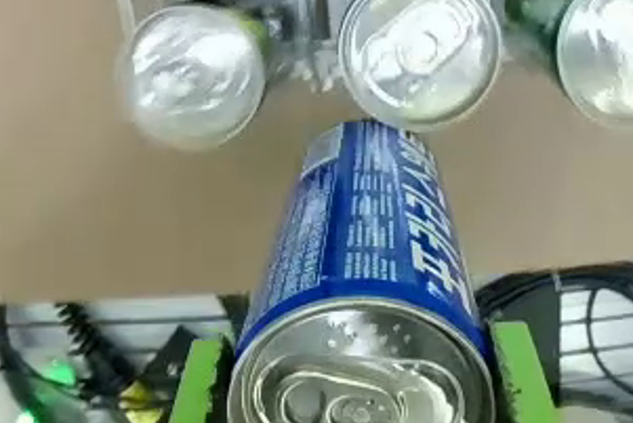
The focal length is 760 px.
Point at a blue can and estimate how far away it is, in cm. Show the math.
Position in the image: (360, 396)
Edges: (249, 316), (478, 316)
Apparent size = 478 - 249 = 229 px
Physical size ≈ 4.2 cm
Distance = focal length * physical size / apparent size = 760 * 4.2 / 229 = 13.9 cm
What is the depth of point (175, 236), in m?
0.428
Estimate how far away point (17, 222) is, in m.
0.435
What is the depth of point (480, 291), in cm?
56.9
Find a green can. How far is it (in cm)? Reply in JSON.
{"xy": [613, 30], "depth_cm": 22.7}
